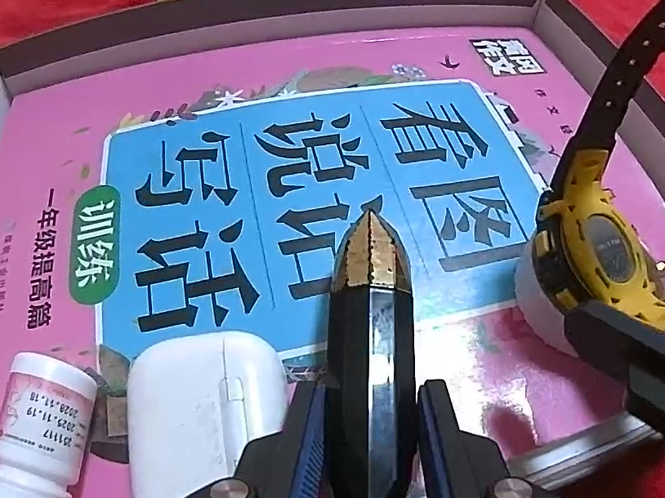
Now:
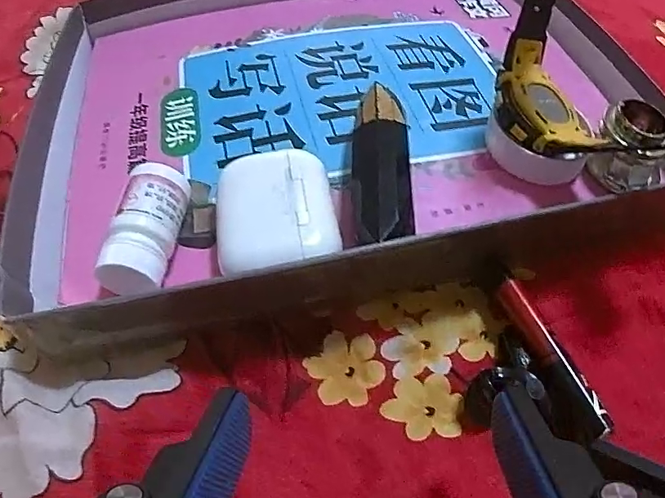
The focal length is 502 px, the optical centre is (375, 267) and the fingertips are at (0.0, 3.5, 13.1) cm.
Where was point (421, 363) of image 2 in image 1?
out of view
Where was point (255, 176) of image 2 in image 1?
[177, 386]
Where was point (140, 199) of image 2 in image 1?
[21, 420]
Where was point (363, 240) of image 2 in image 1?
out of view
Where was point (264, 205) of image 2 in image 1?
[187, 446]
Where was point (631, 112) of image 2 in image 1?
out of view
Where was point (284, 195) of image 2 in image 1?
[217, 429]
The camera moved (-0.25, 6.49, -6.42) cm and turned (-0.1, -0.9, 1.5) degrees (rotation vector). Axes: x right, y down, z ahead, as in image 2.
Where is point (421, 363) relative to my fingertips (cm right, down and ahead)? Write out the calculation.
Match in image 1: out of view, so can't triangulate
Estimated depth ~ 18.1 cm
Right of the camera = (x - centre x) * depth / focal length = (421 - 375) * 18.1 / 502 = 1.7 cm
Down from the camera = (y - centre y) * depth / focal length = (363 - 267) * 18.1 / 502 = 3.5 cm
Offset = (right, down, depth) - fingertips = (1.7, 3.5, 18.1) - (0.0, 3.5, 13.1) = (1.7, 0.0, 5.0) cm
Would closing now pinch that exact spot? no
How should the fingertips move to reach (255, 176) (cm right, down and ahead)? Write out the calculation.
Match in image 1: (177, 386)
Lens distortion: noticeable, but triangulation still works here
Without the rotation = (177, 386) rotated by (0.1, 0.9, -1.5) degrees = (189, 389)
Disparity in y = 389 - 176 = 213 px
Pixels from centre = 389 - 267 = 122 px
Depth = (focal length * move down - pixels from centre * move ahead) / disparity = (502 * 6.49 - 122 * (-6.42)) / 213 = (3257.98 - (-783.24)) / 213 = 4041.22 / 213 = 19.0 cm
Right of the camera ~ -4.7 cm
Down from the camera ~ -3.5 cm
Offset = (right, down, depth) - fingertips = (-4.7, -3.5, 19.0) - (0.0, 3.5, 13.1) = (-4.7, -7.0, 5.9) cm
Would closing now pinch that exact spot? no
